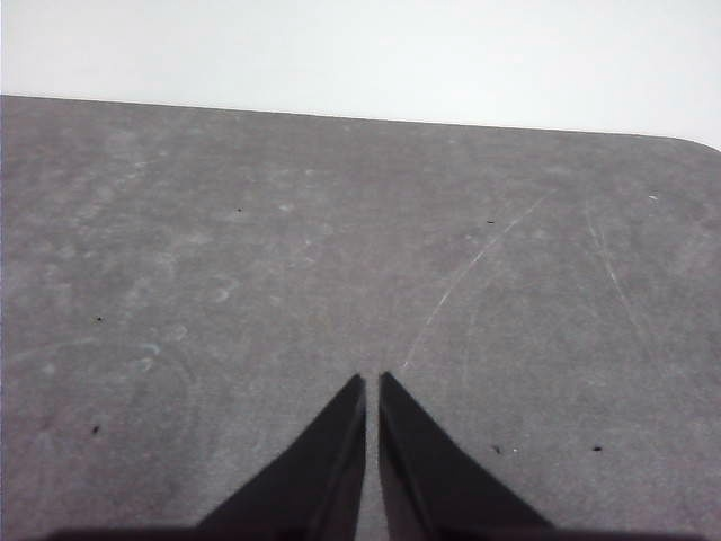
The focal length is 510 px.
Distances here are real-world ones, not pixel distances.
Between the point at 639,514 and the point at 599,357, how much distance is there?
10.7 cm

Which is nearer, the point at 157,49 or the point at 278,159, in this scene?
the point at 278,159

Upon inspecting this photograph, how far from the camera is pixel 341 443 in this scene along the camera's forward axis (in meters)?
0.088

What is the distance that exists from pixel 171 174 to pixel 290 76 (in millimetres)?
244

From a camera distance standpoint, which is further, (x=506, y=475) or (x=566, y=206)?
(x=566, y=206)

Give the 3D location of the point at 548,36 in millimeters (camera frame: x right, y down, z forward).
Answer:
(223, -291, 639)

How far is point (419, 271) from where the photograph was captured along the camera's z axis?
388mm

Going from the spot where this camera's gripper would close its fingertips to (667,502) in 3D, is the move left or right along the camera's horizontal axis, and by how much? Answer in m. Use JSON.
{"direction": "right", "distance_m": 0.138}

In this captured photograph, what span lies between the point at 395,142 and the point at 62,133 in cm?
37.5

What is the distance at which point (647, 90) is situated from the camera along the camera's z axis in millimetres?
678

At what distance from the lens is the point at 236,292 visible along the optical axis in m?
0.347

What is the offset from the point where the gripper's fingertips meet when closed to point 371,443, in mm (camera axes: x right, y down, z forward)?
(0, 56, 127)

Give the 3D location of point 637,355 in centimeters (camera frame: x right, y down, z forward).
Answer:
(17.0, 5.5, 32.5)

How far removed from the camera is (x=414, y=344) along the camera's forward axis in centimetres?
31.6

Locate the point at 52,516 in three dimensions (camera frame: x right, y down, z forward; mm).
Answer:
(-130, 101, 207)

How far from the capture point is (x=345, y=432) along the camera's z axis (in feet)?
0.301

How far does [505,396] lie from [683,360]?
130 mm

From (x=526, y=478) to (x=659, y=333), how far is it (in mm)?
170

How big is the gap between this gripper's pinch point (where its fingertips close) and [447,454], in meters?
0.041

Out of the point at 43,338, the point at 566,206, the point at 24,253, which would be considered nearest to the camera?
the point at 43,338

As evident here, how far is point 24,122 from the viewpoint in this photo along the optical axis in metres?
0.578

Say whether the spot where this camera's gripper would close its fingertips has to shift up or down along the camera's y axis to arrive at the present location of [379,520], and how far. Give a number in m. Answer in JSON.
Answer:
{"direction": "down", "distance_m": 0.078}

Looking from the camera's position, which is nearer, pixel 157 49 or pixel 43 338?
pixel 43 338

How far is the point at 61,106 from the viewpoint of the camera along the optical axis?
24.98 inches

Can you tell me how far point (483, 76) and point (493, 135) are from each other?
0.253ft

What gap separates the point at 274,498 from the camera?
73 millimetres

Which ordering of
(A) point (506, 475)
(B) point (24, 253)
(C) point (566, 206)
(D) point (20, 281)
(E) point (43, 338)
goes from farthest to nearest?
(C) point (566, 206)
(B) point (24, 253)
(D) point (20, 281)
(E) point (43, 338)
(A) point (506, 475)
